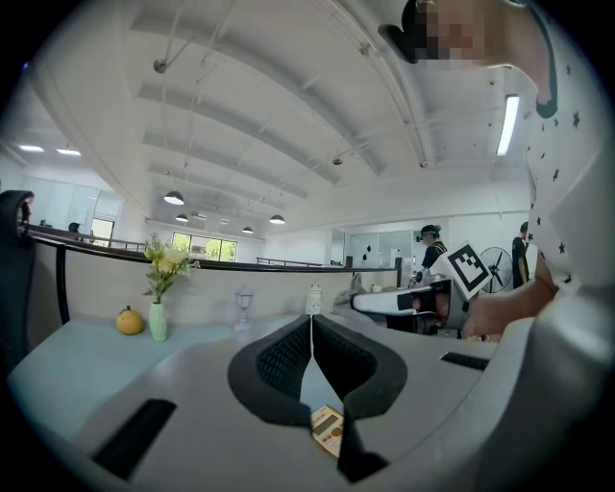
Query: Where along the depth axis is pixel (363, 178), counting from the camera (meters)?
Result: 3.960 m
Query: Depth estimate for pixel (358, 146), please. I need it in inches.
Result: 99.7 in
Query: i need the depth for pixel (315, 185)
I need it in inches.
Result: 183.2 in
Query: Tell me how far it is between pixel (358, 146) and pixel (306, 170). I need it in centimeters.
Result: 157.7 cm
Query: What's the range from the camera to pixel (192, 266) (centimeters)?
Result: 40.5 cm
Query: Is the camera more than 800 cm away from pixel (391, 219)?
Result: no
